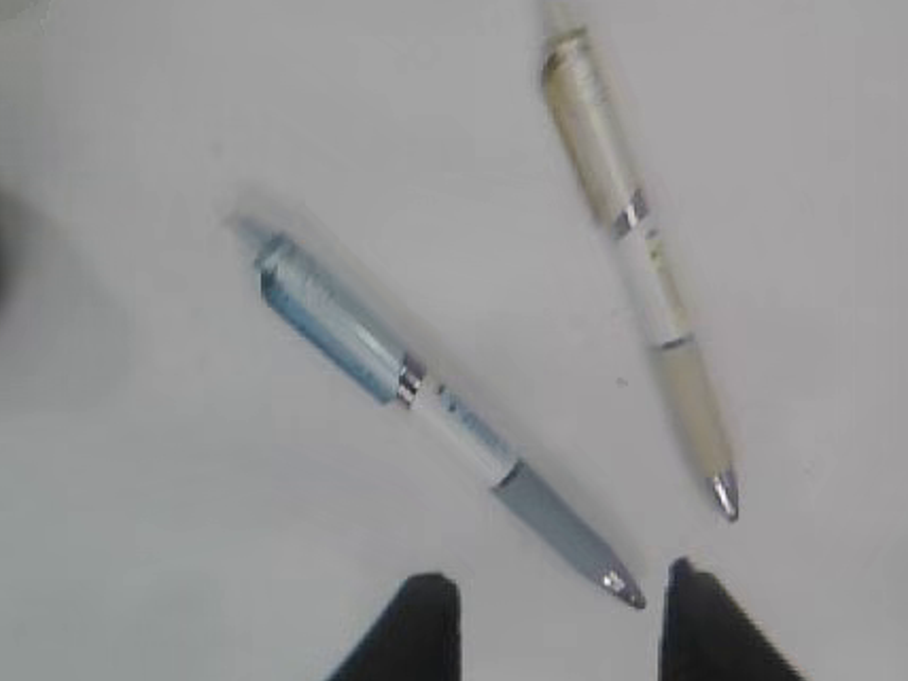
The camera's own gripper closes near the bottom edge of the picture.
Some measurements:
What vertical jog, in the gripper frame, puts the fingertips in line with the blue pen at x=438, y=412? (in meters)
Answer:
Go 0.034 m down.
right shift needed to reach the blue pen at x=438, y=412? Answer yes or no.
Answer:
no
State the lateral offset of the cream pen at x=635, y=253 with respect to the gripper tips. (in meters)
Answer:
Close to 0.020 m right.
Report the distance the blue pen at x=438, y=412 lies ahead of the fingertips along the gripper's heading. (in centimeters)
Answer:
14.7 cm more.
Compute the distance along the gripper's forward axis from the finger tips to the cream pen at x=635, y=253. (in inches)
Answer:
6.4 in.
